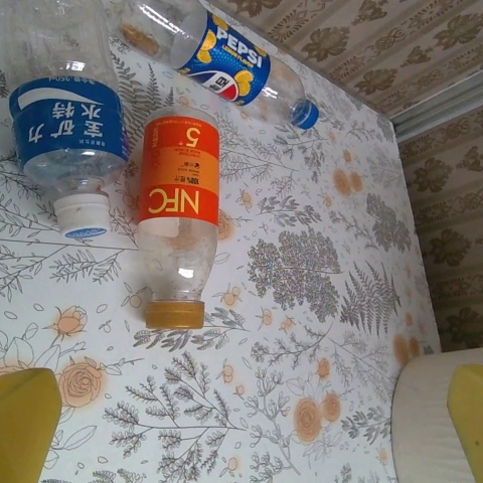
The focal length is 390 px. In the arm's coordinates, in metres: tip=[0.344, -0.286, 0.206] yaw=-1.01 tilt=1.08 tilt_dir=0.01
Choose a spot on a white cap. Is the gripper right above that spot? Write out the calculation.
White cap: pixel (83, 213)
Spot straight below the gripper: (21, 398)
Offset right in the picture ≈ 0.002 m
Offset up in the picture ≈ 0.100 m
Picture right, in the arm's axes = (cos(yaw), sin(yaw)) = (cos(-1.01), sin(-1.01)) = (0.532, -0.847)
Picture up, in the arm's axes = (-sin(yaw), cos(yaw)) = (0.847, 0.532)
Move = offset right × picture right + offset up × picture up = 0.002 × (0.532, -0.847) + 0.100 × (0.847, 0.532) = (0.086, 0.052) m
New position = tip + move = (0.344, -0.286) + (0.086, 0.052) = (0.430, -0.234) m
Distance to move = √(0.086² + 0.052²) = 0.100 m
Lined up (within 0.02 m)? 0.100 ≥ 0.02, so no
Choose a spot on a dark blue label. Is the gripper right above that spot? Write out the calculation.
Dark blue label: pixel (227, 64)
Spot straight below the gripper: (21, 398)
Offset right in the picture ≈ 0.100 m
Offset up in the picture ≈ 0.275 m
Picture right, in the arm's axes = (cos(yaw), sin(yaw)) = (cos(-1.01), sin(-1.01)) = (0.532, -0.847)
Picture up, in the arm's axes = (-sin(yaw), cos(yaw)) = (0.847, 0.532)
Move = offset right × picture right + offset up × picture up = 0.100 × (0.532, -0.847) + 0.275 × (0.847, 0.532) = (0.286, 0.062) m
New position = tip + move = (0.344, -0.286) + (0.286, 0.062) = (0.630, -0.224) m
Distance to move = √(0.286² + 0.062²) = 0.293 m
Lined up (within 0.02 m)? 0.293 ≥ 0.02, so no
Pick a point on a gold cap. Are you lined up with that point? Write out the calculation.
Gold cap: pixel (165, 314)
Spot straight below the gripper: (21, 398)
Offset right in the picture ≈ 0.067 m
Offset up in the picture ≈ 0.051 m
Picture right, in the arm's axes = (cos(yaw), sin(yaw)) = (cos(-1.01), sin(-1.01)) = (0.532, -0.847)
Picture up, in the arm's axes = (-sin(yaw), cos(yaw)) = (0.847, 0.532)
Move = offset right × picture right + offset up × picture up = 0.067 × (0.532, -0.847) + 0.051 × (0.847, 0.532) = (0.079, -0.030) m
New position = tip + move = (0.344, -0.286) + (0.079, -0.030) = (0.423, -0.316) m
Distance to move = √(0.079² + (-0.030)²) = 0.085 m
Lined up (within 0.02 m)? 0.085 ≥ 0.02, so no
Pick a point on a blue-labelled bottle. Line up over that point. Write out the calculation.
Blue-labelled bottle: pixel (62, 79)
Spot straight below the gripper: (21, 398)
Offset right in the picture ≈ -0.028 m, after correcting for the viewing angle (in raw pixels, the point is right of the landing spot)
Offset up in the picture ≈ 0.169 m
Picture right, in the arm's axes = (cos(yaw), sin(yaw)) = (cos(-1.01), sin(-1.01)) = (0.532, -0.847)
Picture up, in the arm's axes = (-sin(yaw), cos(yaw)) = (0.847, 0.532)
Move = offset right × picture right + offset up × picture up = -0.028 × (0.532, -0.847) + 0.169 × (0.847, 0.532) = (0.128, 0.114) m
New position = tip + move = (0.344, -0.286) + (0.128, 0.114) = (0.472, -0.172) m
Distance to move = √(0.128² + 0.114²) = 0.171 m
Already lined up (within 0.02 m)? 0.171 ≥ 0.02, so no
